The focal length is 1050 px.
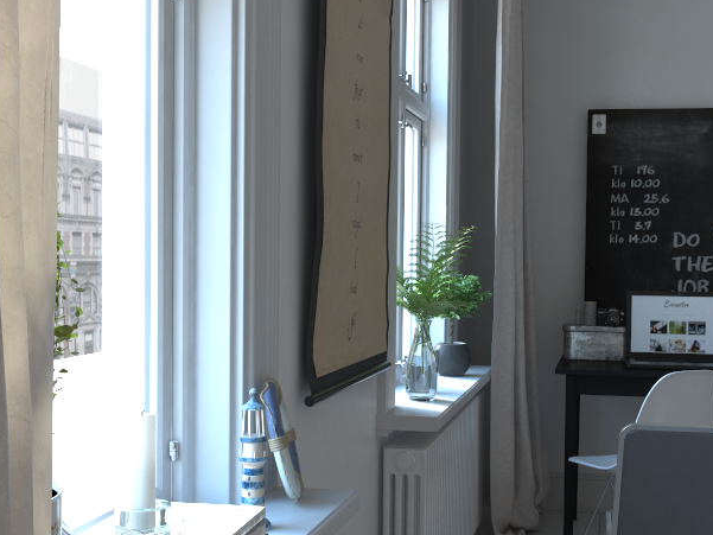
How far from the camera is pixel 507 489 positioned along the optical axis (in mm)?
4312

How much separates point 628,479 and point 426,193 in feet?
6.06

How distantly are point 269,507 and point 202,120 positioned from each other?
0.70 metres

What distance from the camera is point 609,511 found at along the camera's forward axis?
3.07 metres

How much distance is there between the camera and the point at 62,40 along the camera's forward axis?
5.10 feet

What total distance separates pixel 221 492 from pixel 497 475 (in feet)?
8.42

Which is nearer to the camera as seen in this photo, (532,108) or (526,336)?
(526,336)

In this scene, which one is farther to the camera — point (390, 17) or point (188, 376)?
point (390, 17)

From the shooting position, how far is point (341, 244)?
8.05 feet

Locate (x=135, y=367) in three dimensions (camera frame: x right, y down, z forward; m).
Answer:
(-0.37, 0.17, 1.79)

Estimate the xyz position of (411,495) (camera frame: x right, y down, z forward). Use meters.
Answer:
(0.16, 0.66, 3.03)

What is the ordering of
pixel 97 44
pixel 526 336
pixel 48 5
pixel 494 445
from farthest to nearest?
pixel 526 336, pixel 494 445, pixel 97 44, pixel 48 5

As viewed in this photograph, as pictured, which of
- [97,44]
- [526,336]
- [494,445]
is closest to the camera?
[97,44]

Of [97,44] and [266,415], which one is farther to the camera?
[266,415]

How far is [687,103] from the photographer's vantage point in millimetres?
4847

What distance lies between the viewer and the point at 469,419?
3.91 m

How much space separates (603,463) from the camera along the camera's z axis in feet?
12.9

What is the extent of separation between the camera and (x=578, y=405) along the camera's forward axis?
4769 mm

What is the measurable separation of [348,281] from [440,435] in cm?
92

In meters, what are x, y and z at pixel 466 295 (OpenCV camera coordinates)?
(0.42, 0.11, 3.96)

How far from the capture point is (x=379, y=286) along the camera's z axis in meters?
2.87

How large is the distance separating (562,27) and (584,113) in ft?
1.37

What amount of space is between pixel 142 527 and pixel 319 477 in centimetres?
110
